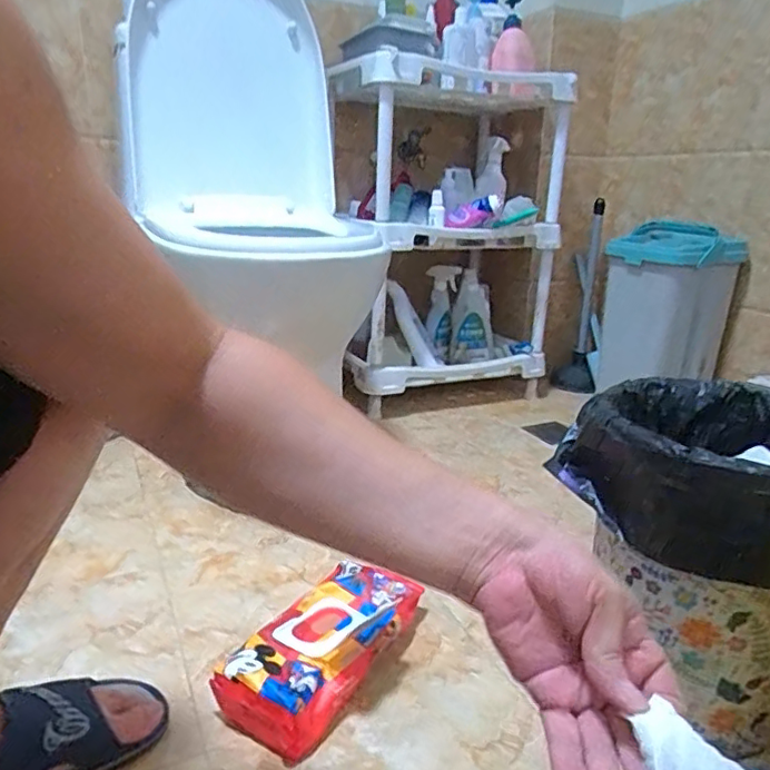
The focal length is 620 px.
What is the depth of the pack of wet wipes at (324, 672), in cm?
64.5
